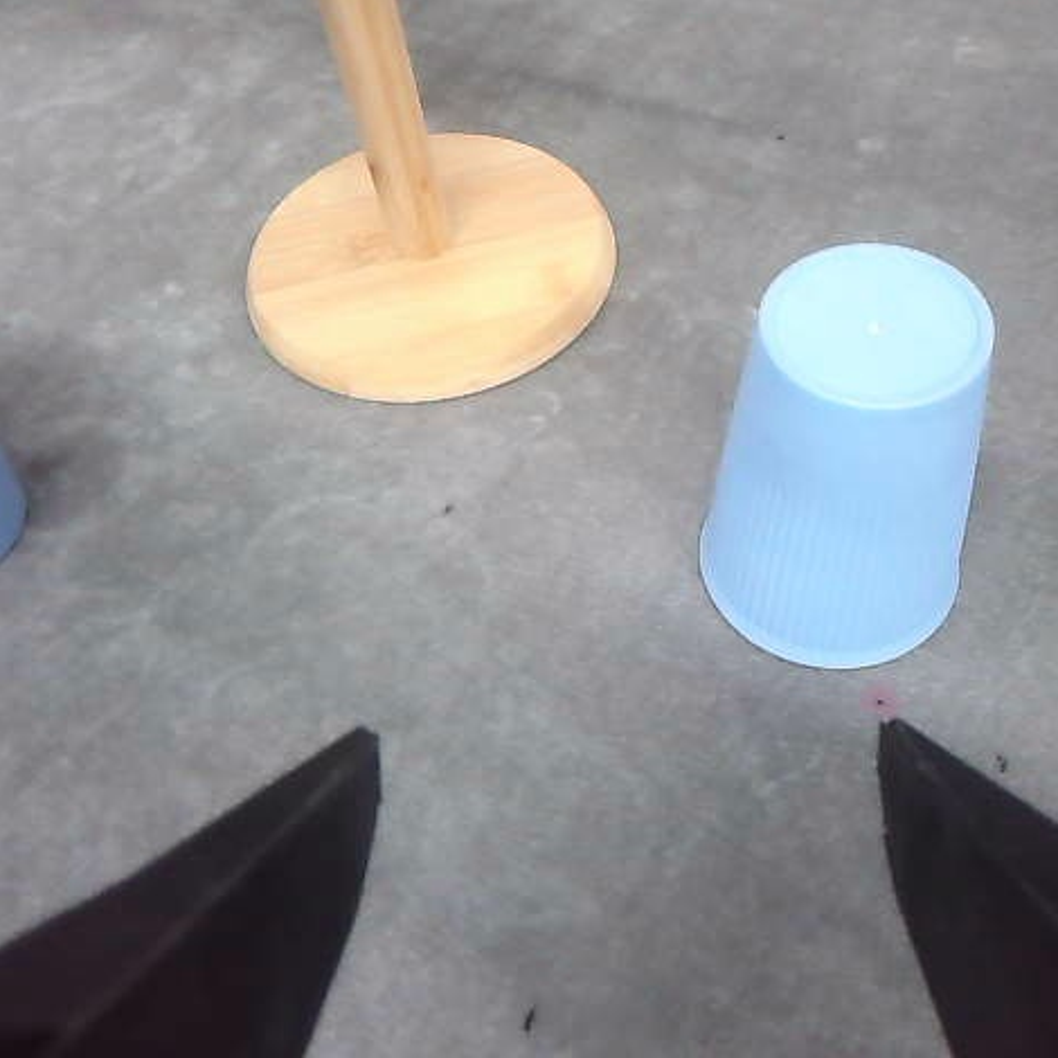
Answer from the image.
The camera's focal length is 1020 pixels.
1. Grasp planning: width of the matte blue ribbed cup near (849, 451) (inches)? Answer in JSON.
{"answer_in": 2.6}
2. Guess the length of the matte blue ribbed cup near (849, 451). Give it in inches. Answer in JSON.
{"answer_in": 5.0}
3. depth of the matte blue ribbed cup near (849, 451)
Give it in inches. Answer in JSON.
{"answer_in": 9.7}
